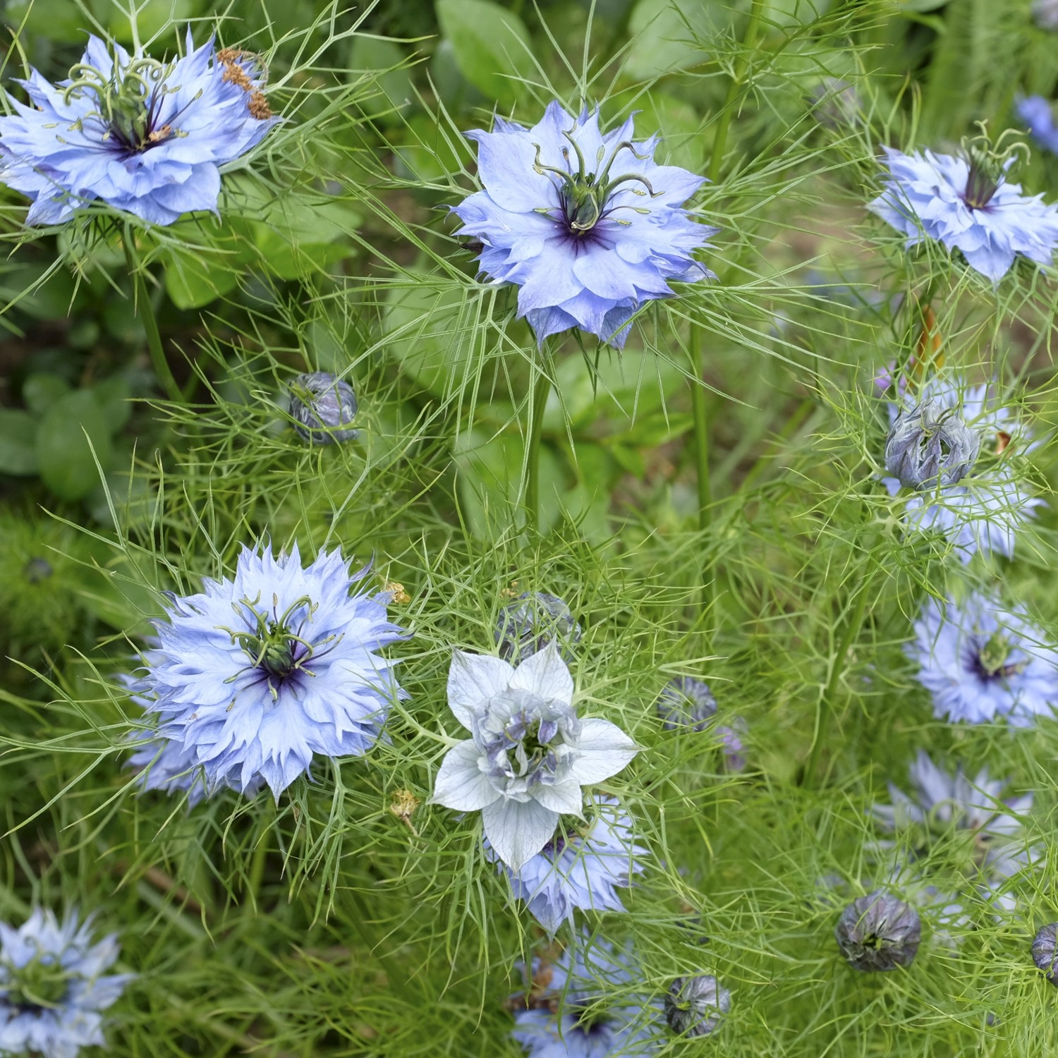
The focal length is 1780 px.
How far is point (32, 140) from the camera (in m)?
0.321
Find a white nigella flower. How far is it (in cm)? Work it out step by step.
Pixel: (523, 749)
Endpoints: (510, 664), (533, 855)
Size in pixels = sqrt((533 - 510)^2 + (855 - 664)^2) = 192 px
True size ≈ 3.2 cm
Depth = focal length * true size / size in pixels = 1780 * 3.2 / 192 = 29.7 cm
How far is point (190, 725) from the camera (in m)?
0.298
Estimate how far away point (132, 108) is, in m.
0.324
